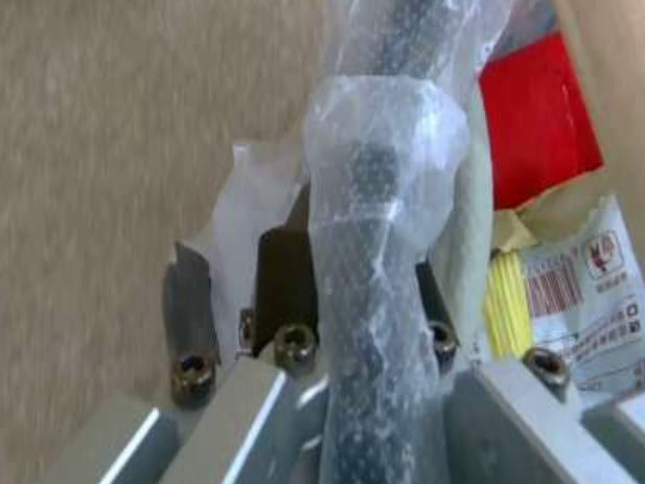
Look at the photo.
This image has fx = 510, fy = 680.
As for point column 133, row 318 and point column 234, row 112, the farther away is point column 234, row 112.
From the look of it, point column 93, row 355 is 34 centimeters from the camera.
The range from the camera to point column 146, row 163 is 39 centimeters.
